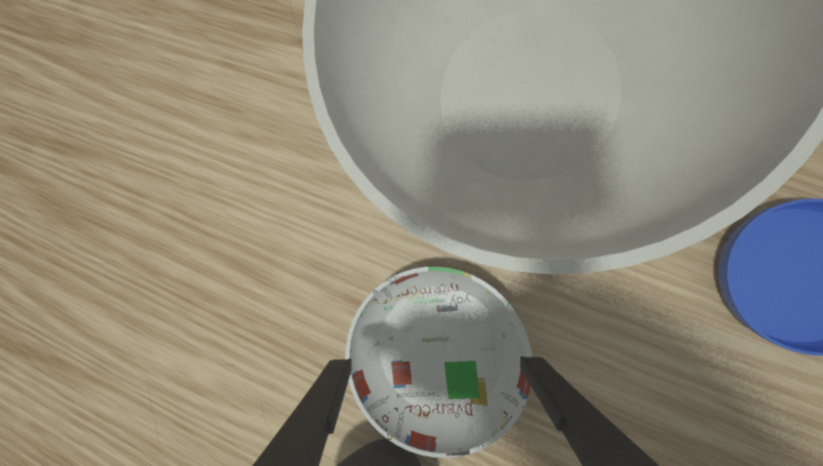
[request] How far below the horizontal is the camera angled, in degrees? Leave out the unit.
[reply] 79
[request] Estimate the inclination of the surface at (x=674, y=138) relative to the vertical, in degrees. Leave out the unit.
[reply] 44
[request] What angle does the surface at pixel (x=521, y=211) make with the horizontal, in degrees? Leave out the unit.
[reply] 46
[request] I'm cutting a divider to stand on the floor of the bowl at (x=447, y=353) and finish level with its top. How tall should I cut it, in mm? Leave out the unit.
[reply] 19
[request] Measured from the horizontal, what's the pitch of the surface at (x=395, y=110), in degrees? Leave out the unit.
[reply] 46
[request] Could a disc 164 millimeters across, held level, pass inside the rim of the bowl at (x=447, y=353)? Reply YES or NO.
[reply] NO
